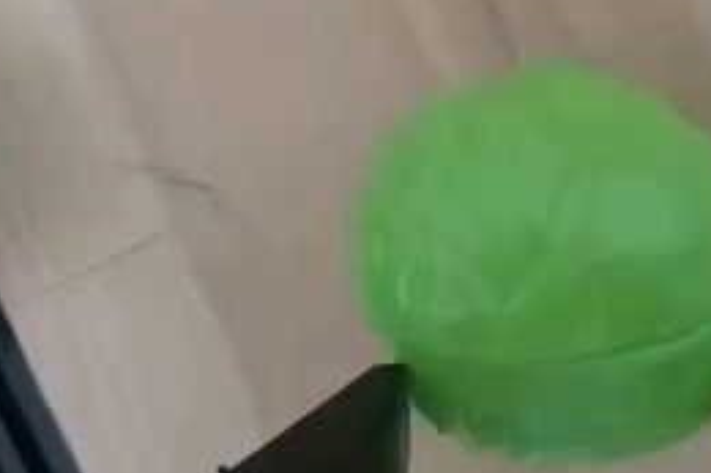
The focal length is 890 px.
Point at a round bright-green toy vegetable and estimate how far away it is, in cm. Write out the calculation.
Location: (559, 263)
Edges: (510, 74), (601, 460)
Span in pixels = √((601 - 510)² + (460 - 74)²) = 397 px
Physical span ≈ 4.8 cm
Distance from the camera = focal length × physical span / span in pixels = 890 × 4.8 / 397 = 10.8 cm
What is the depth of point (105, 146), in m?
0.154
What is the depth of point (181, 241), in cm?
15.3
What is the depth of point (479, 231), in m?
0.102
